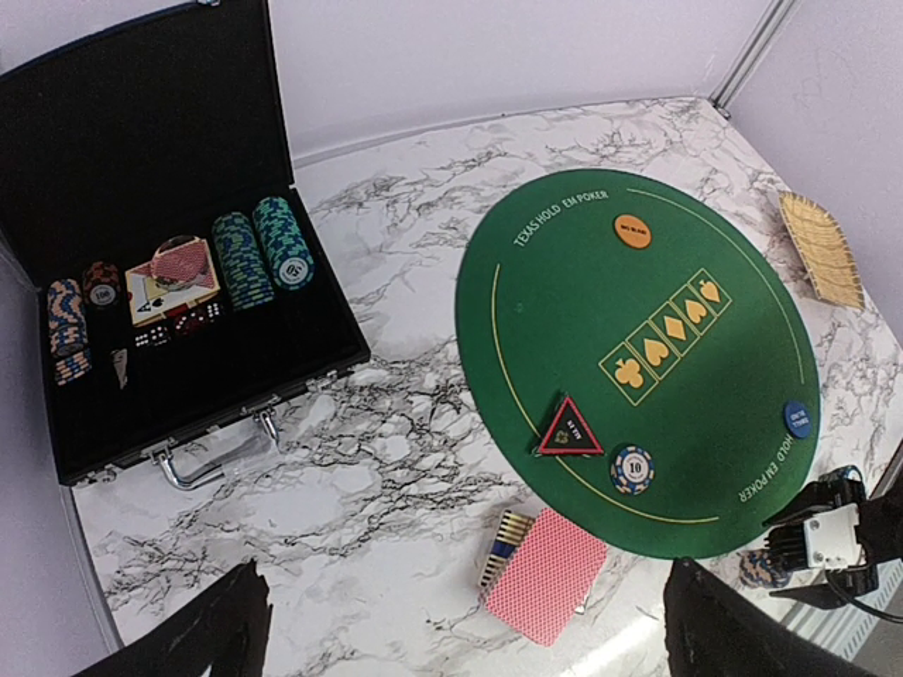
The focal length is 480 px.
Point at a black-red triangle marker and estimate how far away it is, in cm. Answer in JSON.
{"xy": [569, 436], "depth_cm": 40.5}
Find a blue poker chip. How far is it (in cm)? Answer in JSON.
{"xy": [797, 419], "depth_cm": 46.6}
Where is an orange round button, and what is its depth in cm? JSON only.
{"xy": [635, 233], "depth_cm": 54.4}
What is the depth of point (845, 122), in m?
0.596
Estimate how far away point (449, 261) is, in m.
0.477
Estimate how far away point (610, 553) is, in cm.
37.6
